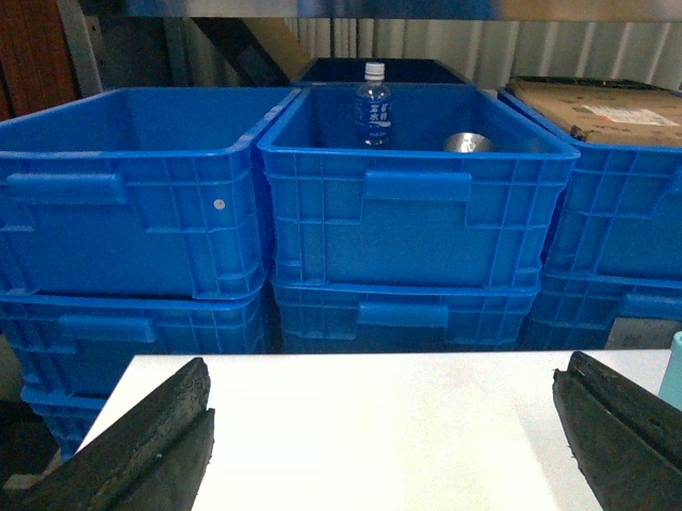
Would moving the gripper 7 inches in its pointing direction leave it still before the blue box seen at x=412, y=213? (yes/no) -> Yes
pointing line of jaws within 2 inches of the blue box seen at x=412, y=213
(yes/no) -> No
